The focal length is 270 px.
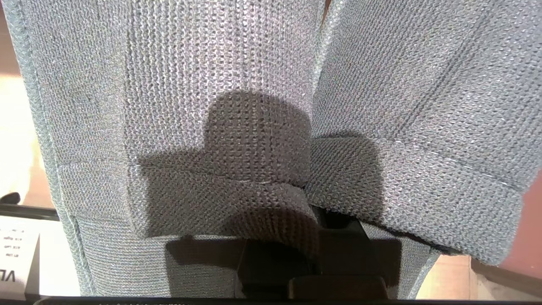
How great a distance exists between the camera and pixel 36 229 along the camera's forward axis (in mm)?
343

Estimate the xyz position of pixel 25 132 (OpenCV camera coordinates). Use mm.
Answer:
(-547, -45, 596)

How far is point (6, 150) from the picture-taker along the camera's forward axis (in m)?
0.589

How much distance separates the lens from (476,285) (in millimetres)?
602

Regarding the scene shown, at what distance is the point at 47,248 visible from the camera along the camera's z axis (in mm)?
342

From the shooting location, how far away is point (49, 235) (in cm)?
34.3

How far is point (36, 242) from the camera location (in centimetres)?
34.1

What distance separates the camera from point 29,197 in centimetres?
57.6

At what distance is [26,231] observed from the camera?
0.340 meters

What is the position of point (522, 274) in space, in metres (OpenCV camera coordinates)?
(0.476, 0.232, 0.517)

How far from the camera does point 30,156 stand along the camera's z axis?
0.590 meters
